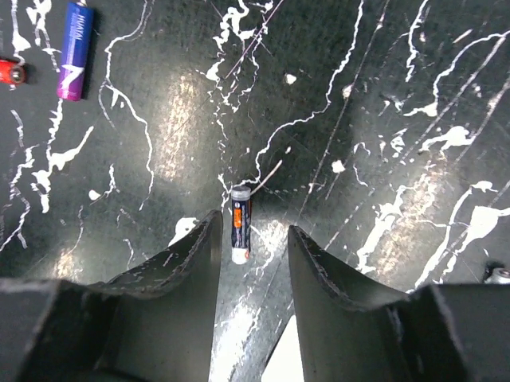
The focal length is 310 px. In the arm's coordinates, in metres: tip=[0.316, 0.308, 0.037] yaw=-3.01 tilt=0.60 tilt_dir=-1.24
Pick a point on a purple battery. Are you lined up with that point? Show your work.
Purple battery: at (76, 49)
Going straight down, the gripper lands at: (260, 218)
Error right in the image ≈ -0.083 m
Error up in the image ≈ 0.086 m
Image right, in the arm's axes = (cos(yaw), sin(yaw)) = (cos(-3.01), sin(-3.01)) = (-0.991, -0.131)
Image up, in the arm's axes = (-sin(yaw), cos(yaw)) = (0.131, -0.991)
Move = error right × image right + error up × image up = -0.083 × (-0.991, -0.131) + 0.086 × (0.131, -0.991) = (0.094, -0.074) m
New position = tip + move = (0.316, 0.308) + (0.094, -0.074) = (0.410, 0.234) m
Distance to move = √(0.094² + (-0.074)²) = 0.120 m
Lined up (within 0.02 m)? 0.120 ≥ 0.02, so no
